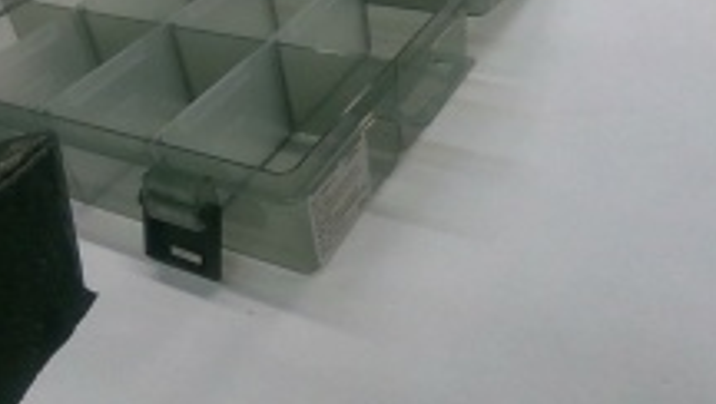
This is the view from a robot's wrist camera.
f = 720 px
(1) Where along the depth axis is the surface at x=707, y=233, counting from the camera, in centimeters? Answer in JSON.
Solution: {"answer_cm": 20.3}
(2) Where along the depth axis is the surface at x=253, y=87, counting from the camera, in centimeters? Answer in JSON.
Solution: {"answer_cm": 24.6}
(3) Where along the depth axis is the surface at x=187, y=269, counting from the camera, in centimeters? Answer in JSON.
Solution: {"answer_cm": 21.9}
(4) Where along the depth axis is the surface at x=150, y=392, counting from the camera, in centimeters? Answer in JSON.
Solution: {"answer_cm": 18.8}
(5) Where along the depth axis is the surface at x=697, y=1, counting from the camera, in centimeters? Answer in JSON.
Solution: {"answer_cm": 30.7}
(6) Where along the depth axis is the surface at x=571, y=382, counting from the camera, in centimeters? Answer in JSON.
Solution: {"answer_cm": 17.1}
